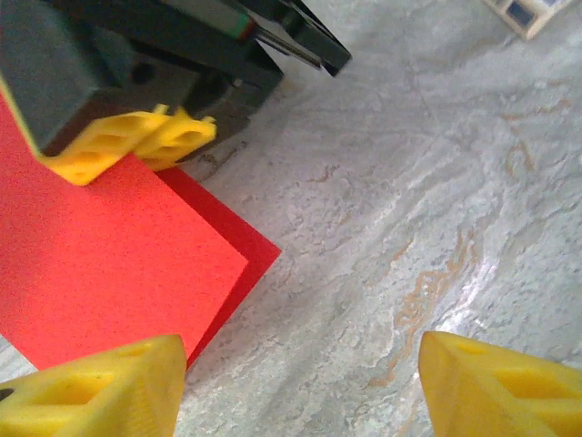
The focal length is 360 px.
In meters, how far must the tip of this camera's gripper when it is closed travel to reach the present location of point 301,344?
0.056

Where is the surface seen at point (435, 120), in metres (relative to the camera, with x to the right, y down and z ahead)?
(0.066, -0.046, 0.167)

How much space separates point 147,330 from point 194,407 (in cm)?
4.2

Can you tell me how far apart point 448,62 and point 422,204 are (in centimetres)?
7.4

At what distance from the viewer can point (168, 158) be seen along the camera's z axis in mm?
138

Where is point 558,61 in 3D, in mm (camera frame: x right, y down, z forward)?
(130, -77, 174)

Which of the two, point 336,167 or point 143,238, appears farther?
point 336,167

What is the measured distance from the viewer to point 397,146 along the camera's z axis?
6.47 inches

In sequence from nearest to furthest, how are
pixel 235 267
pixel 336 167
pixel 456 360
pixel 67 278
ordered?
pixel 456 360, pixel 235 267, pixel 67 278, pixel 336 167

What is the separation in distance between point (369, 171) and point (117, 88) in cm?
10.8

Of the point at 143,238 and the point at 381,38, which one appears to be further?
the point at 381,38

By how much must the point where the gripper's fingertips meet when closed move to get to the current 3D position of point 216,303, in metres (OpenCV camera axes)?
(-0.026, -0.008, 0.021)

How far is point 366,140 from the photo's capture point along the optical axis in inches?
6.49

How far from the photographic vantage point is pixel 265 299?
15.0cm

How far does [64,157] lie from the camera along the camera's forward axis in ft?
0.349

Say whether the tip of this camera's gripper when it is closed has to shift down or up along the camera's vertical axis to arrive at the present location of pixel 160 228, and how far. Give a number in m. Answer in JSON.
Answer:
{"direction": "up", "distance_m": 0.032}

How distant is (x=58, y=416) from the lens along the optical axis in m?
0.058

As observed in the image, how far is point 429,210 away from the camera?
0.518 ft

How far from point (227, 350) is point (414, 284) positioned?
3.25 inches

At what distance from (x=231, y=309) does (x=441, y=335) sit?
0.086m

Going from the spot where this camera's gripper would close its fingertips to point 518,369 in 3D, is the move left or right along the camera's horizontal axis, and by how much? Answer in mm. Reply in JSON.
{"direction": "right", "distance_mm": 43}

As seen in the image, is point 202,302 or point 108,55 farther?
point 202,302

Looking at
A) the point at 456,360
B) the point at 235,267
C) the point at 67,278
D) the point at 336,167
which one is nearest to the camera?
the point at 456,360

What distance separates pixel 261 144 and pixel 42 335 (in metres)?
0.119

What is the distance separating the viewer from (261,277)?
5.97 inches

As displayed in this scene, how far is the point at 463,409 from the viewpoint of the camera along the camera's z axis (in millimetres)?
70

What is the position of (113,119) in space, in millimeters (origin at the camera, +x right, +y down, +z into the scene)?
(-49, -27, 96)
